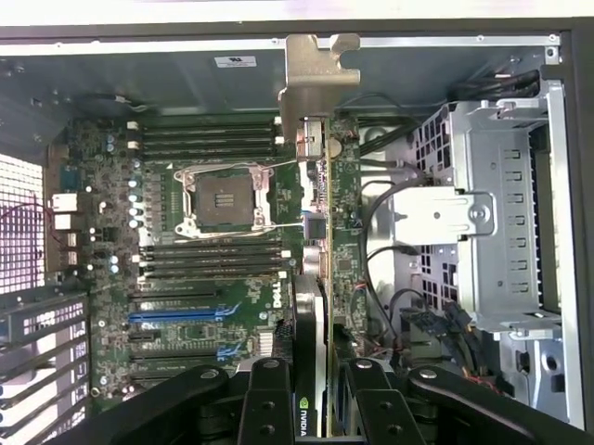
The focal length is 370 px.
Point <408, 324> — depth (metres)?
It's about 0.316 metres away.
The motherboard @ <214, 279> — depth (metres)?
It's about 0.375 metres away.
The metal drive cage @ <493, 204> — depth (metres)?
It's about 0.308 metres away.
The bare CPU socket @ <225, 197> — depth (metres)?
It's about 0.378 metres away.
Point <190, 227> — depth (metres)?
It's about 0.376 metres away.
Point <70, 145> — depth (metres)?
It's about 0.364 metres away.
